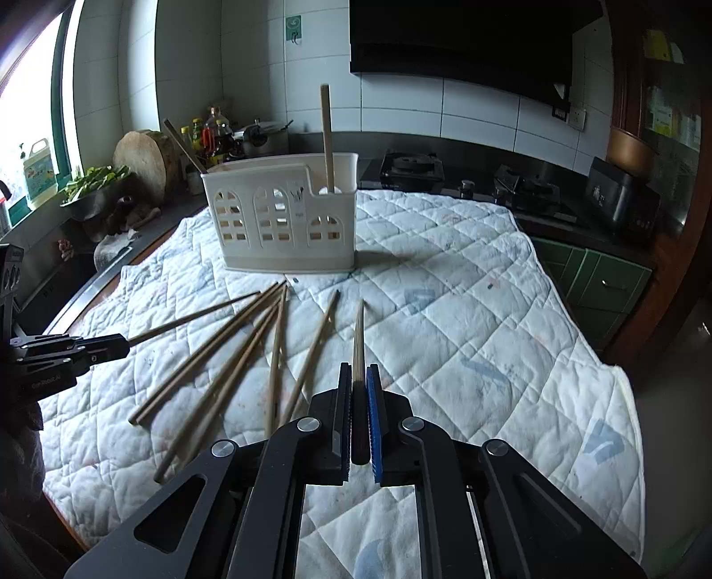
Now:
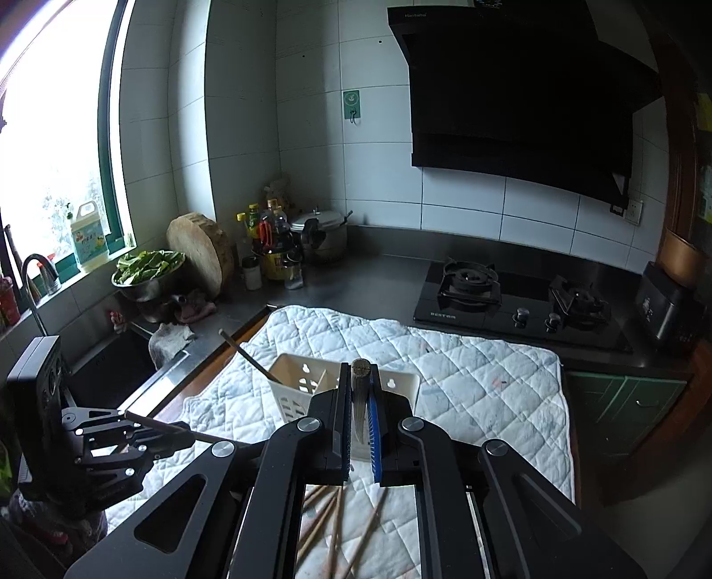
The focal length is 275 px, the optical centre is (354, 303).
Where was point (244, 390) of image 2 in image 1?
[184, 248]
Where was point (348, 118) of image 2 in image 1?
[290, 39]
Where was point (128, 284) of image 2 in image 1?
[75, 199]
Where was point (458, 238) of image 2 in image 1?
[398, 136]
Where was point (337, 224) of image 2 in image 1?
[278, 128]
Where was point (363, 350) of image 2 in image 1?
hidden
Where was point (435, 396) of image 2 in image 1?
[383, 224]
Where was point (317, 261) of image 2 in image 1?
hidden
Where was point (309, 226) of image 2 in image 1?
[250, 130]
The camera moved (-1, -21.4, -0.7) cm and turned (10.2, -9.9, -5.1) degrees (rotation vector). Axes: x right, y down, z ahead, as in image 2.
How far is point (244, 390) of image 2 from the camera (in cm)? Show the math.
Match in image 1: (184, 248)
Lens distortion: too large to triangulate
Depth: about 49.5 cm
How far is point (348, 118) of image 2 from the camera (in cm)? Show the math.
Match in image 1: (290, 39)
Lens distortion: too large to triangulate
Depth: about 93.3 cm
